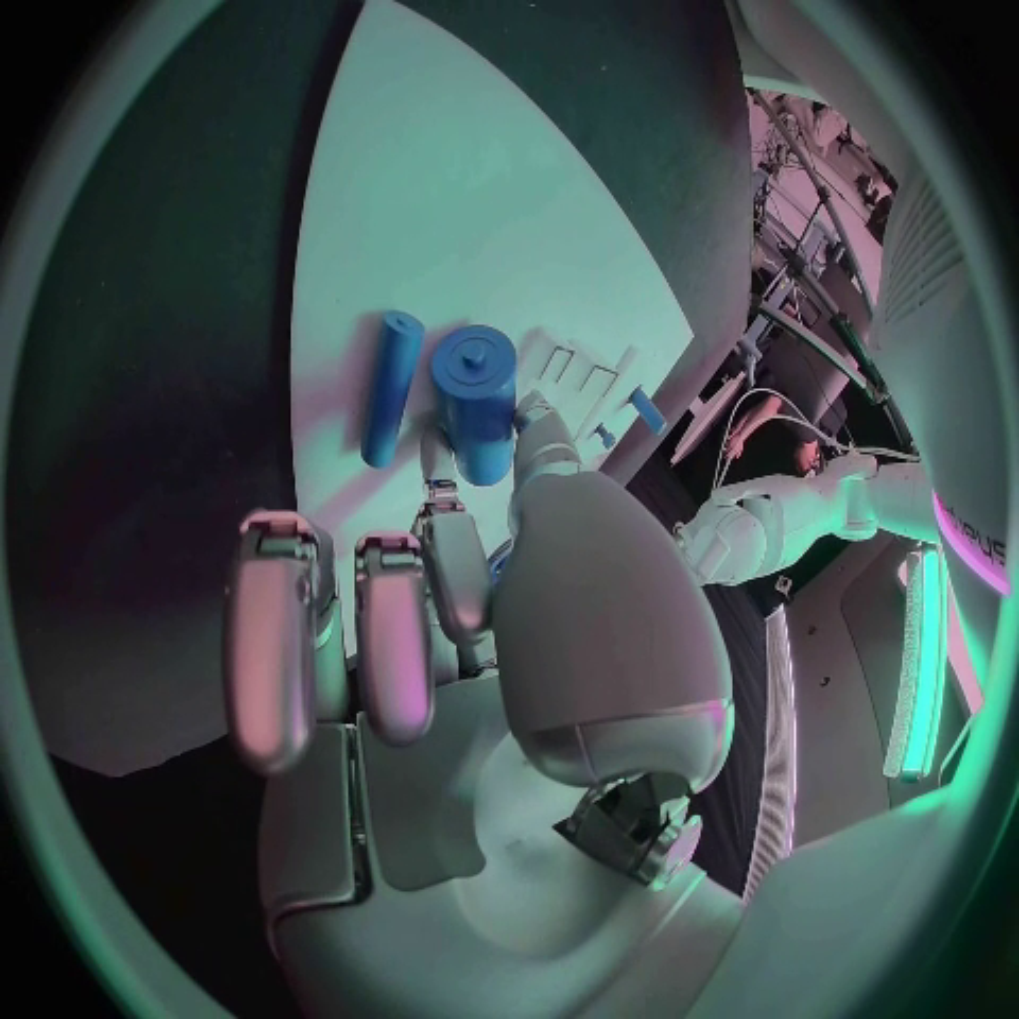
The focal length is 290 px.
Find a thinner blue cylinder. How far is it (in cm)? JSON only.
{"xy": [389, 385], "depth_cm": 9.1}
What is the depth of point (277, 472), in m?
0.10
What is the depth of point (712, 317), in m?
0.30
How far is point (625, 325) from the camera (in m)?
0.18
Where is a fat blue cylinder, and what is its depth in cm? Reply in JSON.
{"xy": [478, 398], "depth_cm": 10.2}
